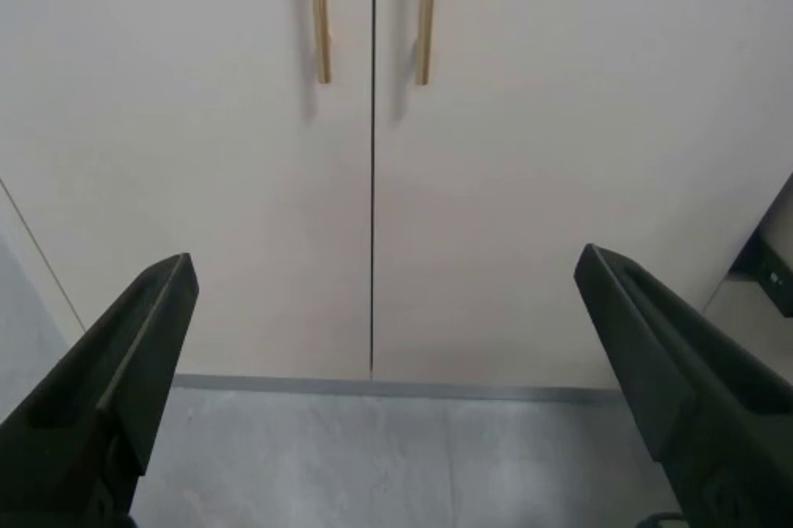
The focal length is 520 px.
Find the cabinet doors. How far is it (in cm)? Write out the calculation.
Position in the image: (526, 188)
Edge pixels: (376, 194), (776, 194)
Span in the image = 776 - 376 = 400 px
Actual span ~ 41.6 cm
Distance from the camera = focal length * actual span / span in the image = 520 * 41.6 / 400 = 54.1 cm
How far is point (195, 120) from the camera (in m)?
0.512
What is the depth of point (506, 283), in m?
0.648
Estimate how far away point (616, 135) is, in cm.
49.9
